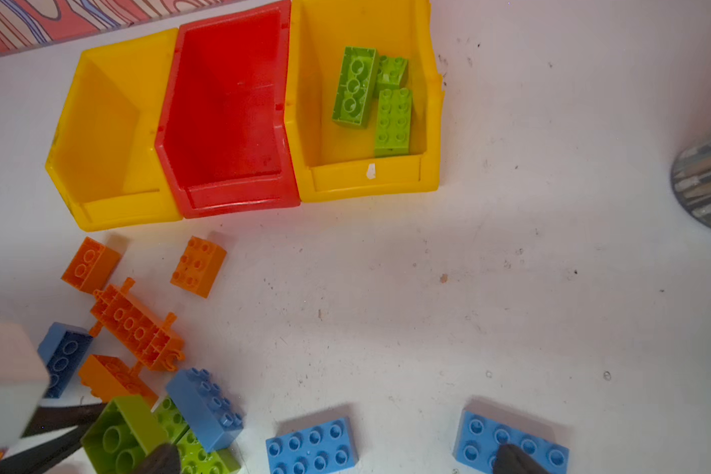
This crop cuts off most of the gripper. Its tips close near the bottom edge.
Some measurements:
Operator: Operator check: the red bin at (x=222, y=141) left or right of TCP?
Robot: left
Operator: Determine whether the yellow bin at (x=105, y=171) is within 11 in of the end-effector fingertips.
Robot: No
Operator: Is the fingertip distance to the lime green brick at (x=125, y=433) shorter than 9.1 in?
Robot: Yes
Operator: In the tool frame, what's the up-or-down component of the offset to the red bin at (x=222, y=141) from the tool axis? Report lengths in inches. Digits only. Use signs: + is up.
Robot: 1.4
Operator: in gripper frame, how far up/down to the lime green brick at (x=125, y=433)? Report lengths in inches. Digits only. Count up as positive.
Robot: -3.1
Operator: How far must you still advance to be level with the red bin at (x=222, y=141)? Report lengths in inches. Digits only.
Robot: 13.5
